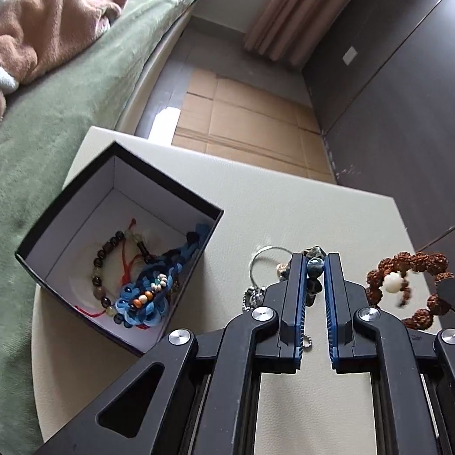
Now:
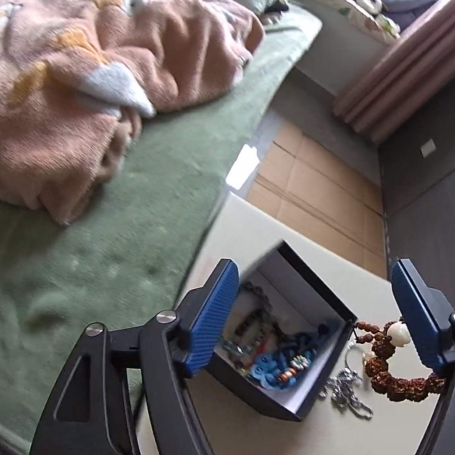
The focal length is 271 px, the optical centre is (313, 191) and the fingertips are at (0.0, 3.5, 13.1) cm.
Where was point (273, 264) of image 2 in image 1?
[120, 175]
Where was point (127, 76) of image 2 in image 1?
out of view
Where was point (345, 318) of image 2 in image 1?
[213, 216]
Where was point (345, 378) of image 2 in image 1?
[252, 297]
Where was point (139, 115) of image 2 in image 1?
[1, 90]
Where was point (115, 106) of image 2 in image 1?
out of view
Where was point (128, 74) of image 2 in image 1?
out of view
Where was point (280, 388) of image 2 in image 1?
[143, 319]
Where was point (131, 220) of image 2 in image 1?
[1, 183]
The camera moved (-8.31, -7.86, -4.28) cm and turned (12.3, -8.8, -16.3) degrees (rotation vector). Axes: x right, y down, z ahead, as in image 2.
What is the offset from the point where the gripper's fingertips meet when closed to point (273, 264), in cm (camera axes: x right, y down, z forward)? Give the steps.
Same point in image 1: (120, 175)
Lens distortion: too large to triangulate
Estimated depth ≈ 24.6 cm
Right of the camera ≈ -3.8 cm
Down from the camera ≈ 6.8 cm
Offset = (right, down, depth) - fingertips = (-3.8, 6.8, 24.6) - (0.0, 3.5, 13.1) = (-3.8, 3.3, 11.5) cm
Between the fingers? no
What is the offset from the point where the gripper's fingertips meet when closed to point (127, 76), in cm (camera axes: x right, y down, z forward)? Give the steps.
Same point in image 1: out of view, so can't triangulate
Estimated depth ≈ 19.9 cm
Right of the camera ≈ -18.0 cm
Down from the camera ≈ -11.1 cm
Offset = (right, down, depth) - fingertips = (-18.0, -11.1, 19.9) - (0.0, 3.5, 13.1) = (-18.0, -14.6, 6.8) cm
Between the fingers? no
